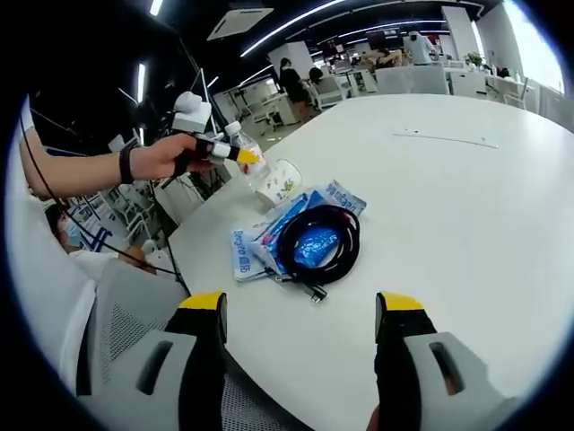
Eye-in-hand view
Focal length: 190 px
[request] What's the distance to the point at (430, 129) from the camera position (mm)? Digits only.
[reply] 386
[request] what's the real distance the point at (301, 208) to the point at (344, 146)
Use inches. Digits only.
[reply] 10.8
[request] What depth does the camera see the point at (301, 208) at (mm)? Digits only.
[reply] 290
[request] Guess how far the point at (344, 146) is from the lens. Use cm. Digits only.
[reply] 47.2
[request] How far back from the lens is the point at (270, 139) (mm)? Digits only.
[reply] 3770
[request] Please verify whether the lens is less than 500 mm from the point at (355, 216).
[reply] yes
